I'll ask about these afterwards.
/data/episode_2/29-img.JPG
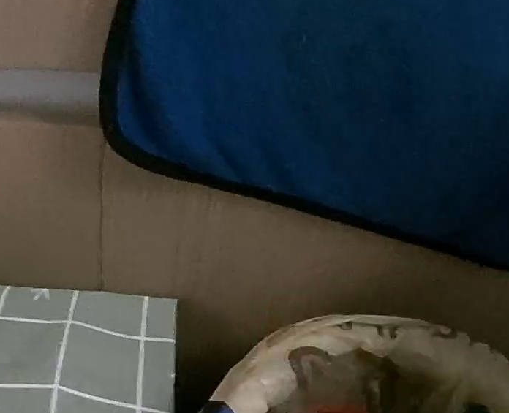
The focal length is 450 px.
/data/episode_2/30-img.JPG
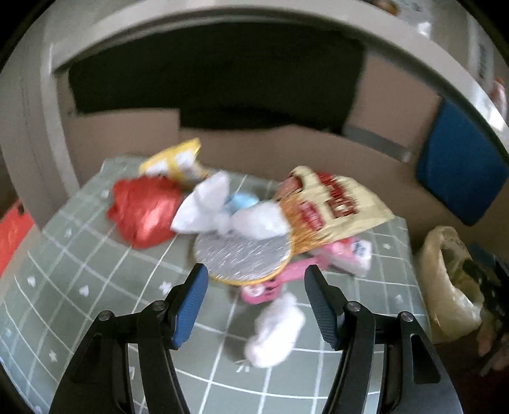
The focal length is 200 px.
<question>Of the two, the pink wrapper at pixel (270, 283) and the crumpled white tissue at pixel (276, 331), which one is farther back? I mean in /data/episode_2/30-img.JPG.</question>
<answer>the pink wrapper</answer>
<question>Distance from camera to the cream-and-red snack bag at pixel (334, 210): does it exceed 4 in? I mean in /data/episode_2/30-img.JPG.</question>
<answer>yes</answer>
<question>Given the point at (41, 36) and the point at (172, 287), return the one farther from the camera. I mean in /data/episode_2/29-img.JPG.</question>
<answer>the point at (172, 287)</answer>
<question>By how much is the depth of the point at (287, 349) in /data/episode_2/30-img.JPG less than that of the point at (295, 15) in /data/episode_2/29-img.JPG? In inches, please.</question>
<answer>3.0 in</answer>
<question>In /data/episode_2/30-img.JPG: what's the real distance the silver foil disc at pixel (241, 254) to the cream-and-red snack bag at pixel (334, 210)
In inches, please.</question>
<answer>approx. 5.0 in</answer>
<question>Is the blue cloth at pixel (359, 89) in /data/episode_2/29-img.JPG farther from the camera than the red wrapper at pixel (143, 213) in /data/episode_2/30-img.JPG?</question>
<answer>yes</answer>
